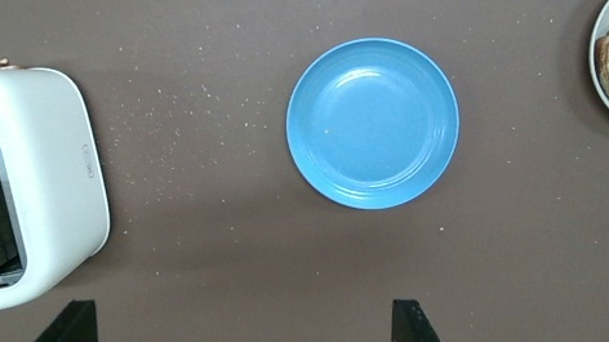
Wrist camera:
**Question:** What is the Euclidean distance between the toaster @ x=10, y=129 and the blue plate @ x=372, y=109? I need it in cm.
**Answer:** 37.8

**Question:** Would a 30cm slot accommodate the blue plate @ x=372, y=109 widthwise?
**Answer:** Yes

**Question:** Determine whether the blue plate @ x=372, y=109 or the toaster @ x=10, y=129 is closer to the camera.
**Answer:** toaster

